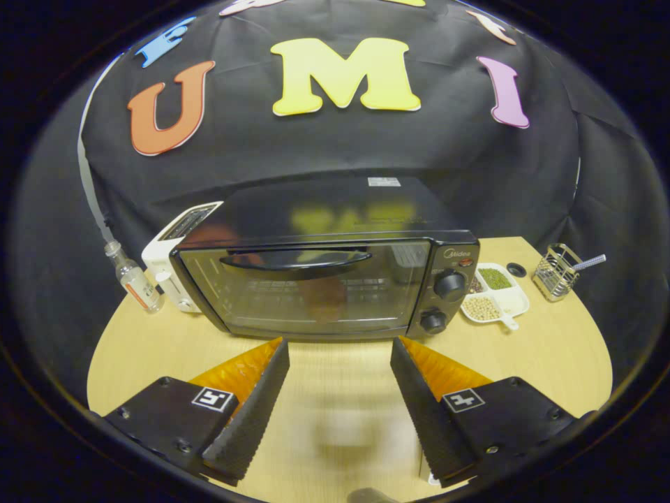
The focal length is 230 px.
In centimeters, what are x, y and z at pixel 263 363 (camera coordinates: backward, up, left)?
(-10.9, -7.3, 4.2)

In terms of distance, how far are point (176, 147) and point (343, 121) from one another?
444mm

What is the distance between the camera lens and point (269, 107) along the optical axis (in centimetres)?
41.0

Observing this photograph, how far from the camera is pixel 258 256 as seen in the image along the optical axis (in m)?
0.200

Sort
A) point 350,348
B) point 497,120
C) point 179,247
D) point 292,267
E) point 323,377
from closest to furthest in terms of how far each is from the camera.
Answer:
point 292,267
point 179,247
point 323,377
point 350,348
point 497,120

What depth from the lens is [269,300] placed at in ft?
0.830

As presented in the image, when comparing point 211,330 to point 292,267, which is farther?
point 211,330

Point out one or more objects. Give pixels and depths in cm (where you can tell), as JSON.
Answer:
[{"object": "small clear bottle", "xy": [132, 278]}, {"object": "wire holder", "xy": [557, 272]}, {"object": "light wooden worktop", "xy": [541, 348]}, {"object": "white pop-up toaster", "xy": [164, 265], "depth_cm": 27.8}, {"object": "glass door", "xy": [324, 279]}]

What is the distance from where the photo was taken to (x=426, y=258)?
0.204 meters

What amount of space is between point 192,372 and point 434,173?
703 mm

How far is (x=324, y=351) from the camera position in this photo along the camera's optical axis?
11.85 inches

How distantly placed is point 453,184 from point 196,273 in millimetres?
602

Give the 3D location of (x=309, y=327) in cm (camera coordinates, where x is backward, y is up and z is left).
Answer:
(-28.4, -11.6, 3.5)

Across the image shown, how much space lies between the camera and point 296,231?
0.712 feet

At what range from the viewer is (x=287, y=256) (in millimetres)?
196

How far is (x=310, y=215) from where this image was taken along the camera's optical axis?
0.247 metres

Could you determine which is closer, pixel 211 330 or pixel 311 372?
pixel 311 372

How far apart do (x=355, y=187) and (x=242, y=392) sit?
0.315 m
